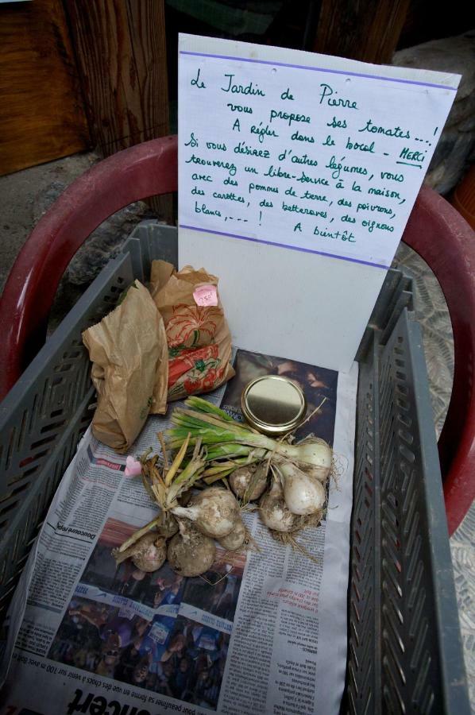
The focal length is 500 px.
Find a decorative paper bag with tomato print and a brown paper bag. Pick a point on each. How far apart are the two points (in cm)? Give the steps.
Decorative paper bag with tomato print: pixel (191, 329), depth: about 60.1 cm
Brown paper bag: pixel (127, 368), depth: about 52.9 cm
Difference across the image: about 7.6 cm
Depth difference = 60.1 - 52.9 = 7.2 cm
Total distance = sqrt(difference across the image^2 + depth difference^2) = sqrt(7.6^2 + 7.2^2) = 10.5 cm
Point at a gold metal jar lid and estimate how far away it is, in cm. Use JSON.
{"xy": [273, 404], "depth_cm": 61.0}
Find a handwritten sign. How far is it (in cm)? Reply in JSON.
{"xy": [303, 152], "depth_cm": 51.6}
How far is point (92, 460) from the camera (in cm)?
59.7
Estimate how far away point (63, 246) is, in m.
0.58
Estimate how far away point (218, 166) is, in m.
0.55
